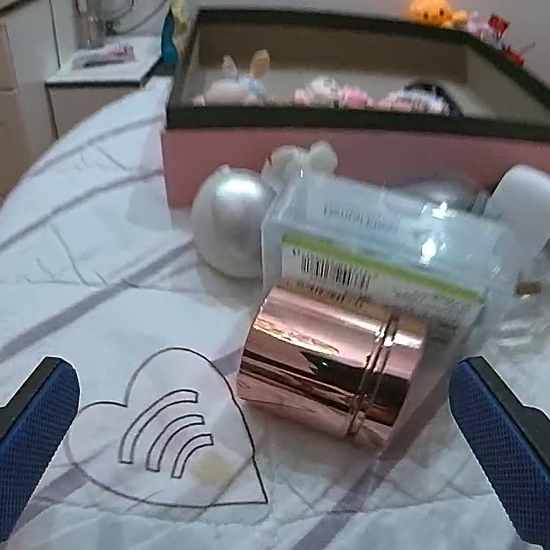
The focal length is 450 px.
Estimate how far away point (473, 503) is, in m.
0.118
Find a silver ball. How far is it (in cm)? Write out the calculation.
Pixel: (228, 210)
Endpoints: (221, 272), (238, 169)
Size in pixels = √((238 − 221)² + (272 − 169)²) = 104 px
Physical size ≈ 4.5 cm
Depth = focal length × physical size ÷ size in pixels = 450 × 4.5 ÷ 104 = 19.5 cm
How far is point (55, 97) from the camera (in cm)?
116.2
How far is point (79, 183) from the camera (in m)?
0.249
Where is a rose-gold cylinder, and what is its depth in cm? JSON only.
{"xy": [329, 364], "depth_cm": 12.6}
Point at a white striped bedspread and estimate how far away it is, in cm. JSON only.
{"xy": [228, 548], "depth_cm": 10.9}
